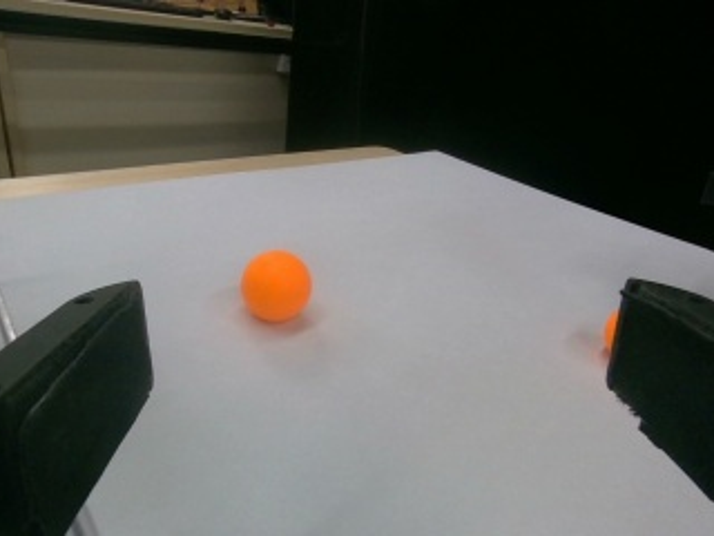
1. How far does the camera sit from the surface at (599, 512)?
8 inches.
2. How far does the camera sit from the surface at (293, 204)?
17 inches.
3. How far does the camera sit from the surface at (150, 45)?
56 inches.
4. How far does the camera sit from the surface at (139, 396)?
3 inches.
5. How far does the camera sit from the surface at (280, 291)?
10 inches.
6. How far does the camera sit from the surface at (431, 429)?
9 inches.
